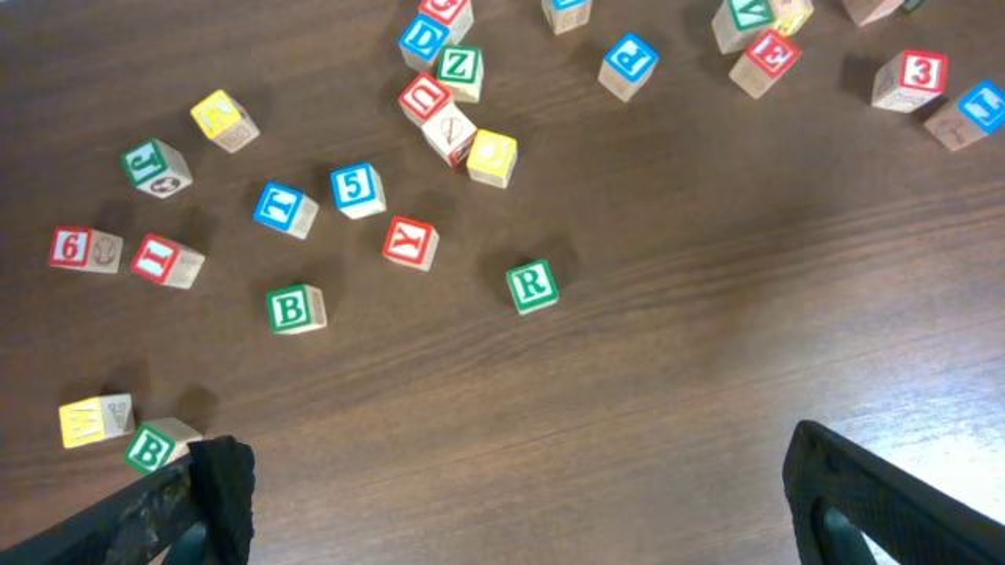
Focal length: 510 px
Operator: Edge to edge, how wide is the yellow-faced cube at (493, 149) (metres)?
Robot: 0.032
